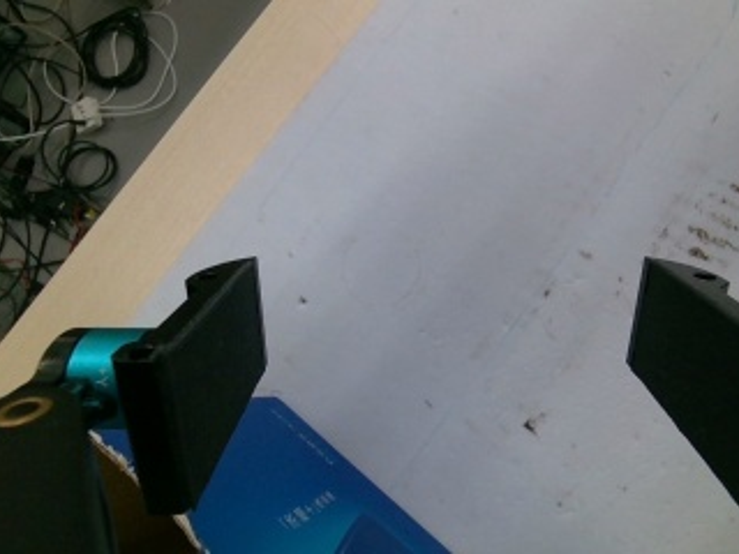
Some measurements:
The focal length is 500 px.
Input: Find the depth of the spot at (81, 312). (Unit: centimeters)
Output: 38.3 centimeters.
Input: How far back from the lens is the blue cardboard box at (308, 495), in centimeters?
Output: 22.4 centimeters.
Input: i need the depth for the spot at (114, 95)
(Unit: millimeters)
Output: 1258 millimeters.
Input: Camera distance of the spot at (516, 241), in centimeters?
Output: 29.5 centimeters.
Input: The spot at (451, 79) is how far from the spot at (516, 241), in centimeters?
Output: 11.7 centimeters.
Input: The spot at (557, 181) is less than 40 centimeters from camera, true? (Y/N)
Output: Y.
